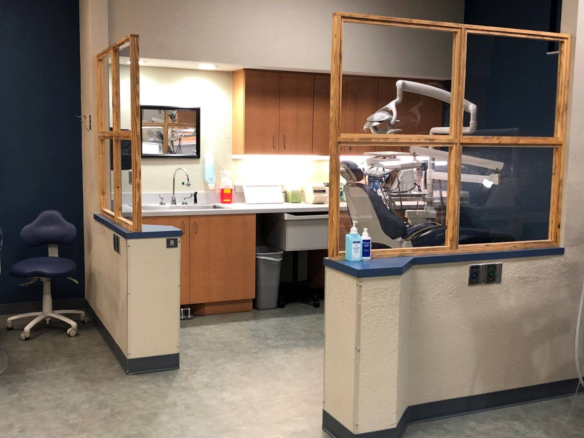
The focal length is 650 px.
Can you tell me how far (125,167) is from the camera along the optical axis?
4055mm

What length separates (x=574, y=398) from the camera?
3.51 metres

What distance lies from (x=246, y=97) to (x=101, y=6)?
1403 millimetres

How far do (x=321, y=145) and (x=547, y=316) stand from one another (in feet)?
9.40

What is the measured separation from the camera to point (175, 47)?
5.14 m

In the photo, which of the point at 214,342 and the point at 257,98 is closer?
the point at 214,342

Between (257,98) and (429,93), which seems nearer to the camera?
(429,93)

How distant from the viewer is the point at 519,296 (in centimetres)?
339

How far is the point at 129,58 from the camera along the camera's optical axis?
369 cm

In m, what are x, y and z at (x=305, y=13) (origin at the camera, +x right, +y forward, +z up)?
(0.12, 5.53, 1.76)

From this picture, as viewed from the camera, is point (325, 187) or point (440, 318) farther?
point (325, 187)

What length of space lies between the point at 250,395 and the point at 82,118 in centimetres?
274

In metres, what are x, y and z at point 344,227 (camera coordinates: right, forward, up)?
(0.25, 3.02, -0.04)

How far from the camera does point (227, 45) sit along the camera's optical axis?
529 cm

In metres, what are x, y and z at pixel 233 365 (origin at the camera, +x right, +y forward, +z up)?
(-0.37, 4.10, -0.93)

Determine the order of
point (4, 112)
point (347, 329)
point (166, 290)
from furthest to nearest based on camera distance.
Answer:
point (4, 112)
point (166, 290)
point (347, 329)

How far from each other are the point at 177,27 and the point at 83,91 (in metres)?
0.90

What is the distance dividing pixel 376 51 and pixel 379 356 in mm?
3574

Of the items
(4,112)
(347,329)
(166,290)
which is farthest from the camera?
(4,112)

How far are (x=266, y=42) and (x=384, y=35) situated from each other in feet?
3.62

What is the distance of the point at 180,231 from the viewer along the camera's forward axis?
3896mm

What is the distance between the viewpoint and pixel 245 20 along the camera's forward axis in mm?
5331

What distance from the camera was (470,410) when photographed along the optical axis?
3.39 meters
